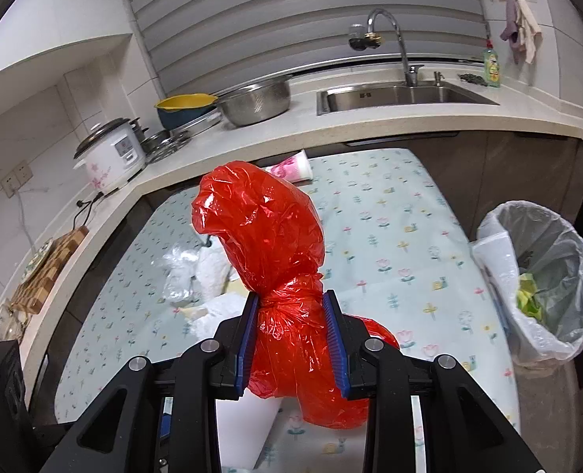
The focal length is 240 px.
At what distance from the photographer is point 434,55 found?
74.7cm

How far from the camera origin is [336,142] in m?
0.516

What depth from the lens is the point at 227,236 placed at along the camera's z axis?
3.65 inches

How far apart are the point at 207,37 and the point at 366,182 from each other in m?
1.029

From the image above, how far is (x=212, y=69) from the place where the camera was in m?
0.904

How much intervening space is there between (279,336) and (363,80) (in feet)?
3.548

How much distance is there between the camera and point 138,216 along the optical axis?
639 millimetres

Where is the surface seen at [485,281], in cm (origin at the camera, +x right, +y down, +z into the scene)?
(21.6, 5.0, 20.6)

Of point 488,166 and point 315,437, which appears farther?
point 488,166

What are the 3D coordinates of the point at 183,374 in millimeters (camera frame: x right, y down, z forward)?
(-31, 40, 58)

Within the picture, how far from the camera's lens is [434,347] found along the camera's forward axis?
0.599 ft

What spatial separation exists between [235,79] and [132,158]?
59.7 centimetres

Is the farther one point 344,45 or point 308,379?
point 344,45

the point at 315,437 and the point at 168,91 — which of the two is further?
the point at 168,91

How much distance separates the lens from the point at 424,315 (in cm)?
21.1

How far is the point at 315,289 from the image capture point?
11.2cm

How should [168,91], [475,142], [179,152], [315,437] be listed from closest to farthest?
[315,437]
[475,142]
[179,152]
[168,91]

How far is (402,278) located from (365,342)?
20.5 centimetres

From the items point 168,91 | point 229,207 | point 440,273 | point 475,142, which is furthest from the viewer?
point 168,91

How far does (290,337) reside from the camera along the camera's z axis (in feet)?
0.318

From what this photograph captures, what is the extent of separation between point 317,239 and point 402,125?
49.0 centimetres

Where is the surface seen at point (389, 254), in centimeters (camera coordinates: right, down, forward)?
(11.9, 2.2, 28.2)

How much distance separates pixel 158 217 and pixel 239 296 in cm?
45.7
